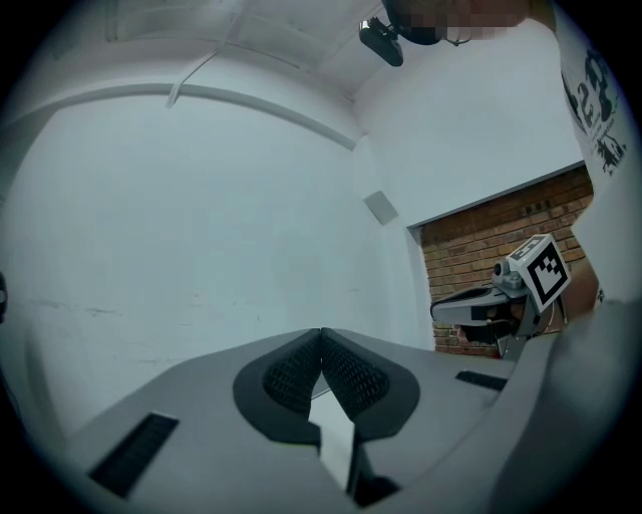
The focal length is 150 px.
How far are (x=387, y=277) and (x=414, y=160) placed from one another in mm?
879

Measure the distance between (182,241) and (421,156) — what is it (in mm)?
1427

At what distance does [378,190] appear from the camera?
93.2cm

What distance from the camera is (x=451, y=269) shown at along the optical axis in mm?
848

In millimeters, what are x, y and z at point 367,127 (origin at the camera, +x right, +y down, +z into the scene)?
(466, -1281, 1207)

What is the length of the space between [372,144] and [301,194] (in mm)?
1019

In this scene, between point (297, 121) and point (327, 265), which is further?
point (297, 121)

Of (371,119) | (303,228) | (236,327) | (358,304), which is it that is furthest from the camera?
(371,119)

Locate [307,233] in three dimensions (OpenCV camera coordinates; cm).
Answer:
(-6.3, -10.9, 70.6)

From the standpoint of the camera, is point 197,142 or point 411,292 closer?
point 197,142

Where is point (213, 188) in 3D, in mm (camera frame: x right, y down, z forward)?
(-430, -273, 501)

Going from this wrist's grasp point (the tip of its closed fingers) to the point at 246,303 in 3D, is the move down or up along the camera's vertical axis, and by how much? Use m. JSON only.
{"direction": "down", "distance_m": 0.116}

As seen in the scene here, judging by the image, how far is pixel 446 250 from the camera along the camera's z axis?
880mm

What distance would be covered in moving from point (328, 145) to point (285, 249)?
0.896 metres

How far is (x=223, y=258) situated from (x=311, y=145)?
89.1 cm

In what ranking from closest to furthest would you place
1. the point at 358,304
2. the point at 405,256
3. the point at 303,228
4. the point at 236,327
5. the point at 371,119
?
the point at 236,327
the point at 303,228
the point at 358,304
the point at 405,256
the point at 371,119

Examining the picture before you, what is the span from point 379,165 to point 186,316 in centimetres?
153.1

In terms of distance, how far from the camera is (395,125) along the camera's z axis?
977 millimetres

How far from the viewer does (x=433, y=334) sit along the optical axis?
0.907m

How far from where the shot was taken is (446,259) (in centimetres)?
87.9

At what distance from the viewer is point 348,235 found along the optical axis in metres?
0.863

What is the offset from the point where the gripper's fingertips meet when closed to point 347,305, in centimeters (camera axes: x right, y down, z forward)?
(13.0, 20.0, 64.1)

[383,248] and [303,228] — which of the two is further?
[383,248]

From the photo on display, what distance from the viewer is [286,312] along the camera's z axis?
571 millimetres

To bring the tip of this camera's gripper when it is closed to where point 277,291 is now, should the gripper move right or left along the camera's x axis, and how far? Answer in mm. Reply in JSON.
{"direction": "left", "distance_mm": 178}

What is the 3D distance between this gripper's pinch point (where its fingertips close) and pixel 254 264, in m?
0.505

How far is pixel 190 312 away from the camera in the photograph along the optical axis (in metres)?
0.389
